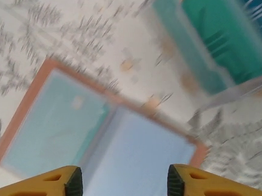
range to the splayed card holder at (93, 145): 207 millimetres
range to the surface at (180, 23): 183 millimetres
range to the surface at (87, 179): 207 millimetres
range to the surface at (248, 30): 157 millimetres
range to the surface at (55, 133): 207 millimetres
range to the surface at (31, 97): 210 millimetres
